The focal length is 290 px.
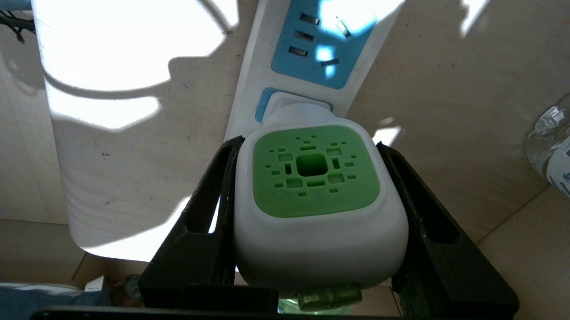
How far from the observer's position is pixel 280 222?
0.073 metres

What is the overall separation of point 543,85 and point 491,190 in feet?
0.308

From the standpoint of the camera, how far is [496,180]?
0.231 m

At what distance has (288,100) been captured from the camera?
15.6cm

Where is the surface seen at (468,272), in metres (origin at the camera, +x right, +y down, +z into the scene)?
(0.042, 0.025, 0.065)

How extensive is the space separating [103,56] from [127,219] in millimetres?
126

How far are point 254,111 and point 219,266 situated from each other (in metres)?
0.109

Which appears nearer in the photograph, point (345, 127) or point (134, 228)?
point (345, 127)

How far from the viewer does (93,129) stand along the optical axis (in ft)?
0.559

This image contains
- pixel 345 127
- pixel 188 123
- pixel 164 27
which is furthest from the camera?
pixel 188 123

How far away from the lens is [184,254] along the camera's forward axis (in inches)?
2.73

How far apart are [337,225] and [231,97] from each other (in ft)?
0.375

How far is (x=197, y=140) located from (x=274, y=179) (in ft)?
0.366

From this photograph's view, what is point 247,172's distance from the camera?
86 millimetres

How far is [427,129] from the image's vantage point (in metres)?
0.194

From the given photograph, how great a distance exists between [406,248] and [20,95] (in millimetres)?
1257

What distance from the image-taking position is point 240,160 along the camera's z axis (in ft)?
0.306

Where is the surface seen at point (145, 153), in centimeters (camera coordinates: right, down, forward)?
(-8.9, -0.5, 18.2)

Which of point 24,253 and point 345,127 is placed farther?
point 24,253

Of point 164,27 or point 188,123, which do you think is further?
point 188,123

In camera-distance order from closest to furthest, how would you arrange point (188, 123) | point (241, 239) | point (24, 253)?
point (241, 239) → point (188, 123) → point (24, 253)

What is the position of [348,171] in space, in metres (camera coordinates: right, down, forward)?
(0.018, 0.003, 0.083)

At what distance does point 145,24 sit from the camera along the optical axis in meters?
0.137
